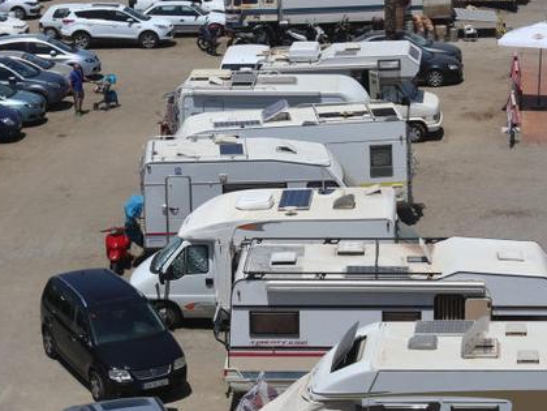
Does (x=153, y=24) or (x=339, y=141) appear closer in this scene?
(x=339, y=141)

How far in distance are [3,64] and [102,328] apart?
58.9 ft

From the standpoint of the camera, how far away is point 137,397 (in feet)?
59.8

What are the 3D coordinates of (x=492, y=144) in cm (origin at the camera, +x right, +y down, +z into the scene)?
(456, -127, 3156)

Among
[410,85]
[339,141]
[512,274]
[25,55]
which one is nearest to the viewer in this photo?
[512,274]

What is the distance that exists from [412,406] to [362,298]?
2.93m

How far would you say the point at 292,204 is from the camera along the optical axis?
20934mm

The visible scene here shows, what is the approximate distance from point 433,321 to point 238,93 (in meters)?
12.4

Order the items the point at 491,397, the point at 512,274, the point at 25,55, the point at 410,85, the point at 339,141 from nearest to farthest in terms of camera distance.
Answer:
1. the point at 491,397
2. the point at 512,274
3. the point at 339,141
4. the point at 410,85
5. the point at 25,55

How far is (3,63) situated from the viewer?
36.5 meters

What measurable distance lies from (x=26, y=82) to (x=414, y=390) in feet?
74.0

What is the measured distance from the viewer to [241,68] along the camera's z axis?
98.4 feet

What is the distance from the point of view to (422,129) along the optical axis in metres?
31.6

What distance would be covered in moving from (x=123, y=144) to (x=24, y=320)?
10695 mm

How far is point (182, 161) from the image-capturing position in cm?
2338

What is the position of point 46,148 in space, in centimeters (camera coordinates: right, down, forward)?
(-484, -122, 3293)

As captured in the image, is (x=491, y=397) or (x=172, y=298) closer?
(x=491, y=397)

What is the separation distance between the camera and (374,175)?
25471mm

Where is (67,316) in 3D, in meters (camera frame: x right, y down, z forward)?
(-2.70, 1.45, 20.27)

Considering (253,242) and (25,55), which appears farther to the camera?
(25,55)

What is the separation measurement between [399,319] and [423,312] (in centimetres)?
30

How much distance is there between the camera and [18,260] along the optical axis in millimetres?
25348
